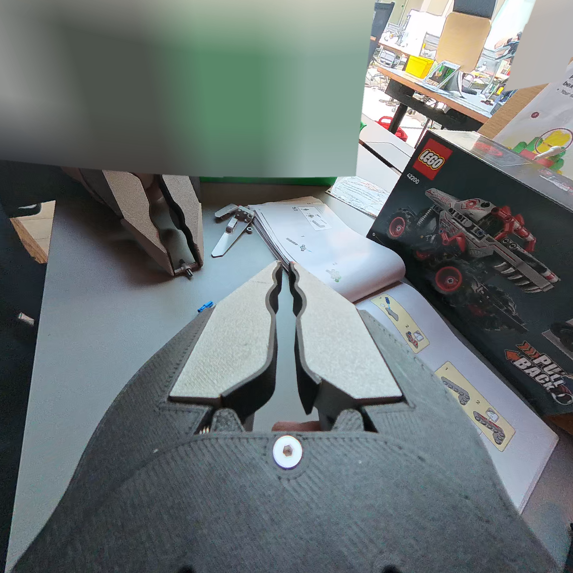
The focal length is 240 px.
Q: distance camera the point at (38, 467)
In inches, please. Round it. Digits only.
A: 6
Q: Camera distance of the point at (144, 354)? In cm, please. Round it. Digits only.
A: 19
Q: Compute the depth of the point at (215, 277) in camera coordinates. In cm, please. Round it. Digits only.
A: 25
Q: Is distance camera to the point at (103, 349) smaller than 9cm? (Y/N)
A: N
